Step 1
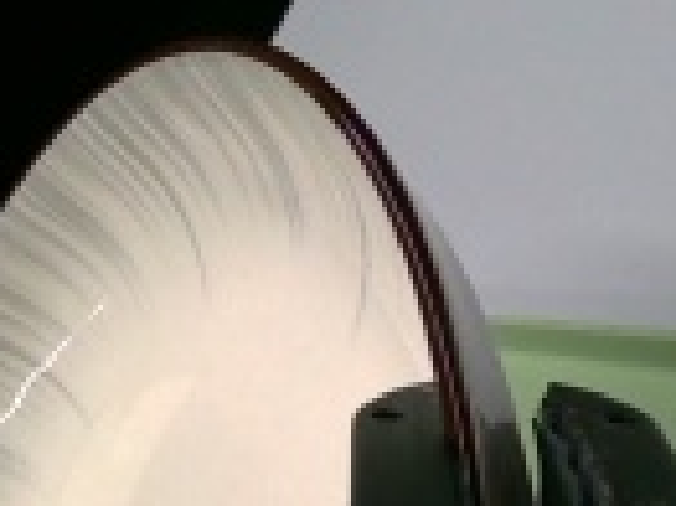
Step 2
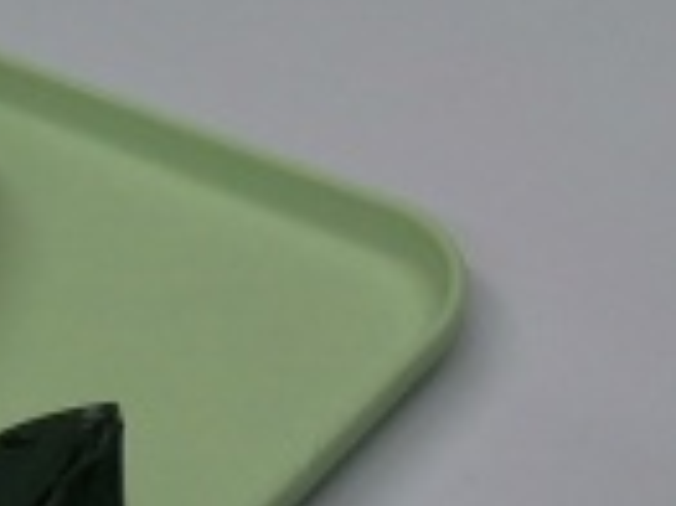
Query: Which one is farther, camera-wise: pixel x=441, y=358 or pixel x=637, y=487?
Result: Pixel x=441, y=358
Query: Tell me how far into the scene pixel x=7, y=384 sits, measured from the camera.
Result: 240 millimetres
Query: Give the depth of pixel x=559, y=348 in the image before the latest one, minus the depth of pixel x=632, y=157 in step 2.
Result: 68 millimetres
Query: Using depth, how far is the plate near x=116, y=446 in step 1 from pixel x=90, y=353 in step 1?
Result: 17 millimetres
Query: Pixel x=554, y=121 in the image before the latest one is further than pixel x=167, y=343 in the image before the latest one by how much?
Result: 251 millimetres
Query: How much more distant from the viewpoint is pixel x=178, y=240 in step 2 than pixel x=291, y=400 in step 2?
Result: 47 millimetres
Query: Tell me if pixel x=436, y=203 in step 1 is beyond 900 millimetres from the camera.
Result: No
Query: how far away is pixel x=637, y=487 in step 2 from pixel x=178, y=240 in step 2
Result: 126 millimetres
